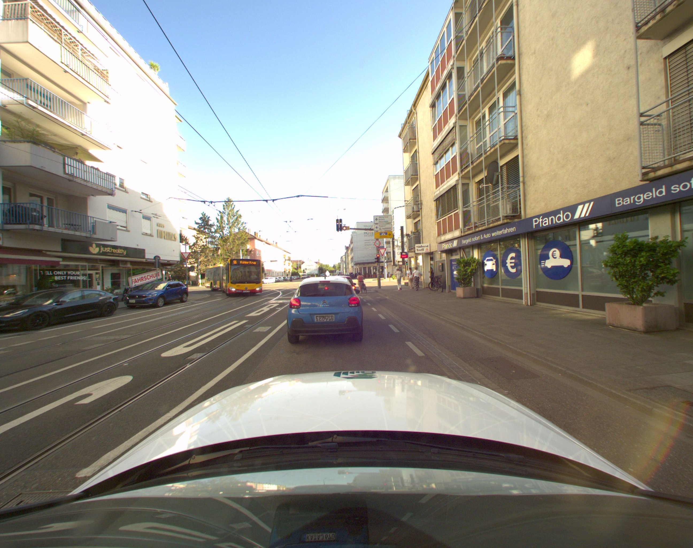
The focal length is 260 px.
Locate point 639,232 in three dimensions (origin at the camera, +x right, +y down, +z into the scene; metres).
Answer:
(6.35, -0.86, 5.71)

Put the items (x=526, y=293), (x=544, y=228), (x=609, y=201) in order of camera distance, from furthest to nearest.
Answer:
(x=526, y=293) → (x=544, y=228) → (x=609, y=201)

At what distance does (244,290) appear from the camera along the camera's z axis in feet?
66.4

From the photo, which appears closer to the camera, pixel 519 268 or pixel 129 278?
pixel 519 268

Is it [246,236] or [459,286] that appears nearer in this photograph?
[459,286]

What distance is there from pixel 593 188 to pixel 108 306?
1936cm

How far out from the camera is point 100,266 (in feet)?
57.6

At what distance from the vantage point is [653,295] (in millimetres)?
5240

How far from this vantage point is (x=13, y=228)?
11.6 meters

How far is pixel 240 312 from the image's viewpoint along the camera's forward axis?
11.4 metres

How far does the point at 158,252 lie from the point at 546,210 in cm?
2604

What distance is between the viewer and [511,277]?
32.6 ft

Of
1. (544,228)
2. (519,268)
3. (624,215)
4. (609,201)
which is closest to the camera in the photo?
(609,201)

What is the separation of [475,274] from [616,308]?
7.00 meters

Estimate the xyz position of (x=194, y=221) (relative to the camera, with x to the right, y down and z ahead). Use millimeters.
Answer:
(-35716, -11361, 58907)

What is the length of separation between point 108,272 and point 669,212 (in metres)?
27.7

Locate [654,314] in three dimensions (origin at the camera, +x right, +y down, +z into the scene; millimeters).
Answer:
(5787, 789, 4955)

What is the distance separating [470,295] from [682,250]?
23.0 ft

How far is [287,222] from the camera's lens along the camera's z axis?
18.9 metres

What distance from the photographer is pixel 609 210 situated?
18.9 feet

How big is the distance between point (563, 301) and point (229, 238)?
64.3m

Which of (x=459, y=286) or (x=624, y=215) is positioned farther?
(x=459, y=286)

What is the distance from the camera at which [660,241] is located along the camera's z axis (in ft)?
16.0
